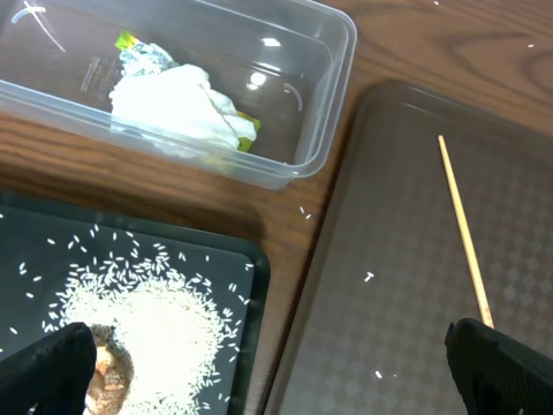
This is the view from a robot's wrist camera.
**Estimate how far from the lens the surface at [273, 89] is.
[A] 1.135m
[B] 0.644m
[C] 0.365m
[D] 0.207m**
[C] 0.365m

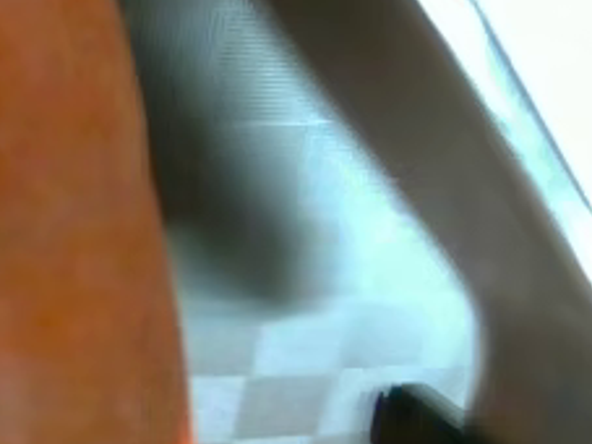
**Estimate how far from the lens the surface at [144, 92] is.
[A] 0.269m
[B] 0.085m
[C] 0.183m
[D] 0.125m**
[B] 0.085m

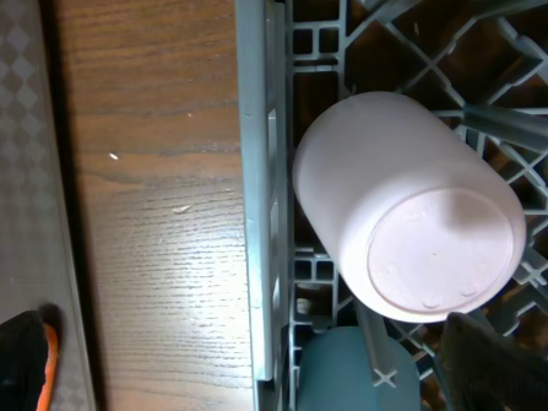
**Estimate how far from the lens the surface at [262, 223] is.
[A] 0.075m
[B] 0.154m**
[B] 0.154m

